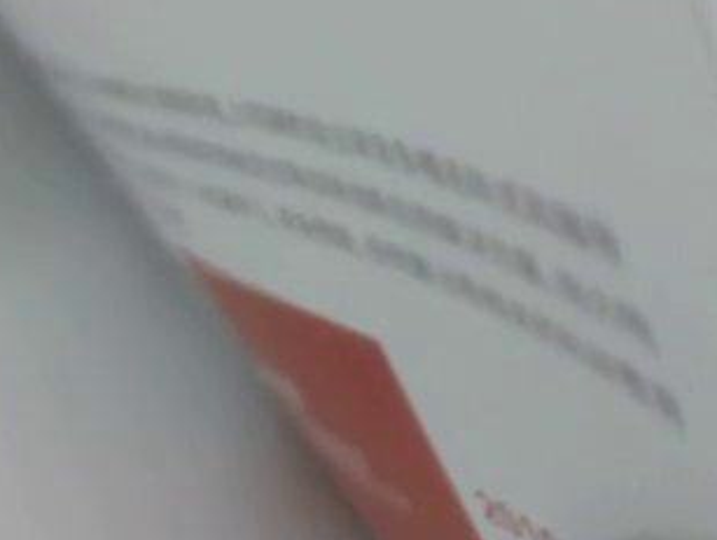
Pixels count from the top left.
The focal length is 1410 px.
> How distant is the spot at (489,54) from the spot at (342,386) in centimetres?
6.6
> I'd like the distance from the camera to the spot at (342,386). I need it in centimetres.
15.1
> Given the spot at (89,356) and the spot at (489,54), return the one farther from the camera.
spot at (89,356)
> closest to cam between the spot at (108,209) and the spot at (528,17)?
spot at (528,17)
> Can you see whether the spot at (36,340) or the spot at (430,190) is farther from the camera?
spot at (36,340)
